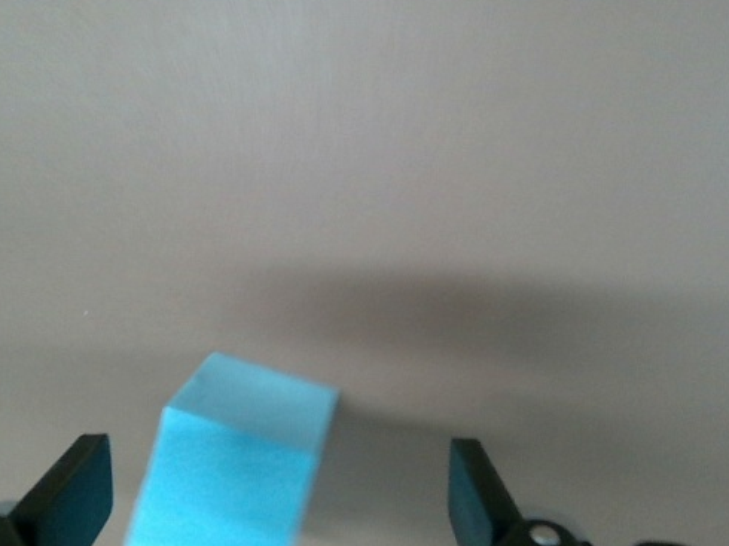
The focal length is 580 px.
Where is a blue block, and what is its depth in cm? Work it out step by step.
Position in the image: (238, 448)
Opposite edges: (153, 450), (309, 495)
Span in pixels = √((309 - 153)² + (495 - 450)²) = 162 px
Physical span ≈ 6.0 cm
Distance from the camera = focal length × physical span / span in pixels = 580 × 6.0 / 162 = 21.5 cm
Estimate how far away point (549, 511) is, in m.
0.27
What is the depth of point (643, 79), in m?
0.24
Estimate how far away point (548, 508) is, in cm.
26.5
